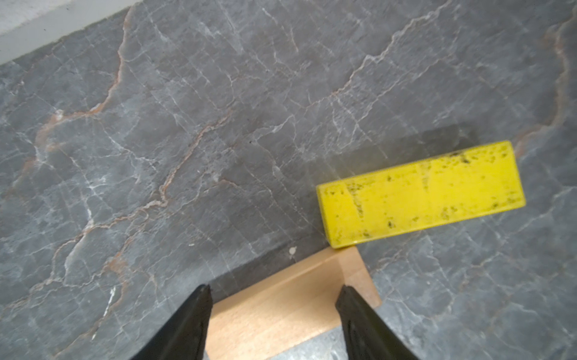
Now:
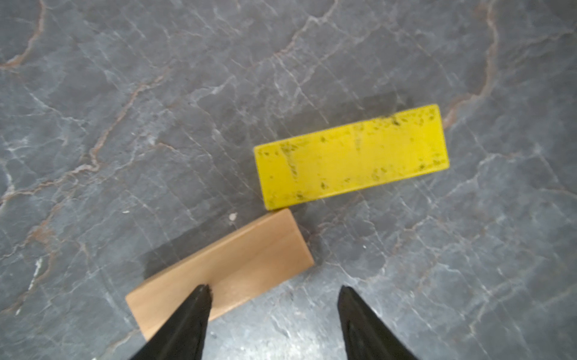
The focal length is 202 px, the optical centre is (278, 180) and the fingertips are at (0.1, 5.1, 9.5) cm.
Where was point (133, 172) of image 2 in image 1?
[198, 208]
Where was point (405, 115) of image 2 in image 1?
[475, 153]
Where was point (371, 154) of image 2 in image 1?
[440, 192]
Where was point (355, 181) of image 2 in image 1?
[423, 220]
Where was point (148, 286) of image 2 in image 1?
[218, 316]
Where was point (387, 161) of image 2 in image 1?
[457, 199]
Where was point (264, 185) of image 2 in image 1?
[330, 224]
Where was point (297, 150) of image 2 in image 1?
[362, 189]
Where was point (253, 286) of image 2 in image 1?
[319, 322]
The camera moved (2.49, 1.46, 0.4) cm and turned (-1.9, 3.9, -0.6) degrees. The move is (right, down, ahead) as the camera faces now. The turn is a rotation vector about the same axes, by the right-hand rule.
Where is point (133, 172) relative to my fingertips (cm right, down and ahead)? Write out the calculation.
In image 1: (198, 208)
Lens distortion: small
Without the rotation = (198, 208) rotated by (1.9, -3.9, 0.6) degrees = (182, 201)
Parallax in x = 182 - 133 = 49 px
Pixels from centre = 182 - 278 = -96 px
Depth = (focal length · move right - pixels from centre · move ahead) / parallax = (202 · 2.49 - (-96) · 0.4) / 49 = (502.98 - (-38.4)) / 49 = 541.38 / 49 = 11.0 cm
Right of the camera = (x - centre x) · depth / focal length = (133 - 278) · 11.0 / 202 = -7.9 cm
Down from the camera = (y - centre y) · depth / focal length = (172 - 180) · 11.0 / 202 = -0.4 cm
Offset = (right, down, depth) - fingertips = (-7.9, -0.4, 11.0) - (0.1, 5.1, 9.5) = (-8.0, -5.5, 1.5) cm
If I closed now, would that point be between the fingertips? no
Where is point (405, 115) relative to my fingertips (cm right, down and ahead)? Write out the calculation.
In image 1: (475, 153)
Lens distortion: small
Without the rotation = (475, 153) rotated by (1.9, -3.9, 0.6) degrees = (451, 150)
Parallax in x = 451 - 405 = 46 px
Pixels from centre = 451 - 278 = 173 px
Depth = (focal length · move right - pixels from centre · move ahead) / parallax = (202 · 2.49 - 173 · 0.4) / 46 = (502.98 - 69.2) / 46 = 433.78 / 46 = 9.4 cm
Right of the camera ≈ 6.0 cm
Down from the camera ≈ -2.8 cm
Offset = (right, down, depth) - fingertips = (6.0, -2.8, 9.4) - (0.1, 5.1, 9.5) = (5.9, -7.9, -0.1) cm
If I closed now, would that point be between the fingertips? no
